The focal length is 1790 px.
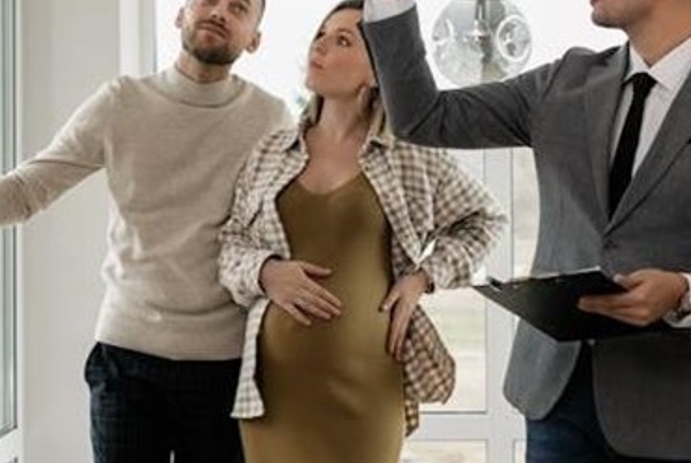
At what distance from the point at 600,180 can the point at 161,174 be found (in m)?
1.18

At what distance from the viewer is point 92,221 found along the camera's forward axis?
15.6 feet

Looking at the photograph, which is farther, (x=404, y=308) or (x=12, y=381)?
(x=12, y=381)

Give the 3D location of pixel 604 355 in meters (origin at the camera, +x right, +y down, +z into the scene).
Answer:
(0.38, 0.18, 2.59)

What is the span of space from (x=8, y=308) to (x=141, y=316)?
130 centimetres

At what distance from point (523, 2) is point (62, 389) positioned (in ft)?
5.42

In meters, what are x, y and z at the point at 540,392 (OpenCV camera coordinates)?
(0.29, 0.24, 2.64)

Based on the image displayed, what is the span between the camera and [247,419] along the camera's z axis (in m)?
3.41

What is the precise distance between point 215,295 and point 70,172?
39cm

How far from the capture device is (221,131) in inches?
140

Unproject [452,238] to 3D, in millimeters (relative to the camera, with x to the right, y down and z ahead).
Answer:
(218, 13, 3618)

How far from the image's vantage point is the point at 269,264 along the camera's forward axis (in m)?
3.39

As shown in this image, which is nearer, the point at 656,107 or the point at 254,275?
the point at 656,107

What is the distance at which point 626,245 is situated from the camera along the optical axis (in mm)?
2572

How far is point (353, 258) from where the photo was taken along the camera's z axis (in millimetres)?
3435

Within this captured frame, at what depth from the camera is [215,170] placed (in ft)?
11.6

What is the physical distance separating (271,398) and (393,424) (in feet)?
0.81

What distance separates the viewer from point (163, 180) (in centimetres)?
353

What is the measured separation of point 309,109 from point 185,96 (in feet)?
0.81

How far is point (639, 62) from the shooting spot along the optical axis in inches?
105

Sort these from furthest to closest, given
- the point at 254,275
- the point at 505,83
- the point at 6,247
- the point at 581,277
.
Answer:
the point at 6,247 > the point at 254,275 > the point at 505,83 > the point at 581,277

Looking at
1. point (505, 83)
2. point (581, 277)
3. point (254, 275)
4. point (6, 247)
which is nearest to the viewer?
point (581, 277)

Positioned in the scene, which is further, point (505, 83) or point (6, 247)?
point (6, 247)
